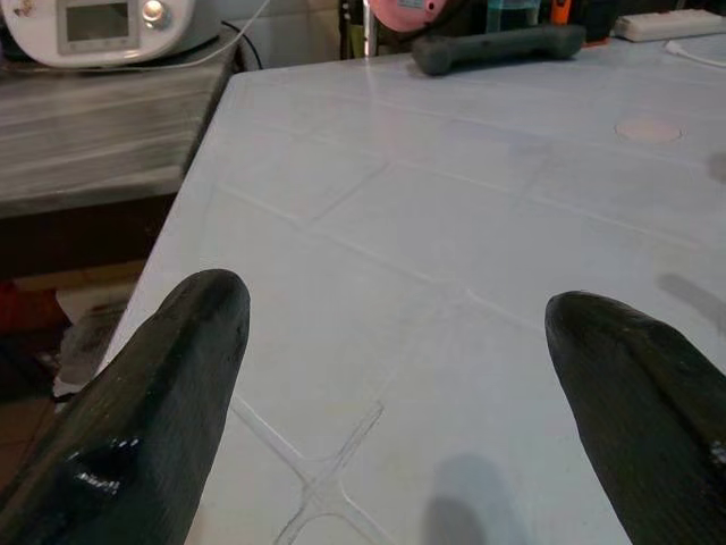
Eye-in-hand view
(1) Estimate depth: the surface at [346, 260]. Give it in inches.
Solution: The depth of the surface at [346, 260] is 10.1 in.
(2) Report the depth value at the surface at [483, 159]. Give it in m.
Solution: Looking through the camera, the surface at [483, 159] is about 0.347 m away.
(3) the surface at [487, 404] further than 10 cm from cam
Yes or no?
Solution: Yes.
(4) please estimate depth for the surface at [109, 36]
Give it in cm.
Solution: From the lens, the surface at [109, 36] is about 65.3 cm away.
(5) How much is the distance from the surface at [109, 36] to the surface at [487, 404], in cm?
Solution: The direct distance between the surface at [109, 36] and the surface at [487, 404] works out to 74.1 cm.
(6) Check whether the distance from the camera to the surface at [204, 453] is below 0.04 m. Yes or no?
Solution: No.
